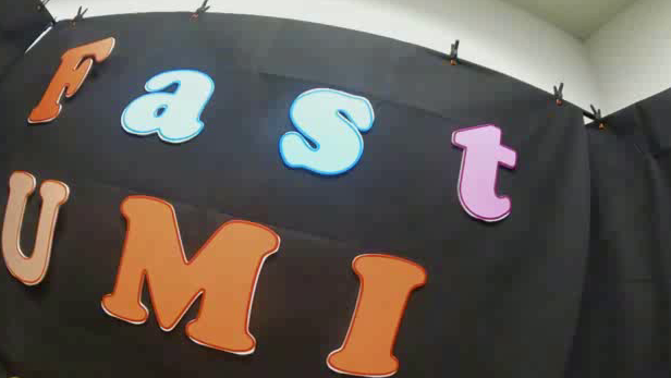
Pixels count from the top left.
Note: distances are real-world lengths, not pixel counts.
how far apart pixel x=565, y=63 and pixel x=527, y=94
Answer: 30.1 inches
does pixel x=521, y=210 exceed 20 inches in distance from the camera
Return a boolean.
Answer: true
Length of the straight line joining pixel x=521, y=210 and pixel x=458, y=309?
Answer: 13.4 inches
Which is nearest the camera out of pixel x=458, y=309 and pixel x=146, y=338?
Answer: pixel x=146, y=338
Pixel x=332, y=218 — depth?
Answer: 29.6 inches
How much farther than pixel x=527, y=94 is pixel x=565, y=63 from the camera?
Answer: 16.2 inches
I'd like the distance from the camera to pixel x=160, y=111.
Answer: 31.6 inches
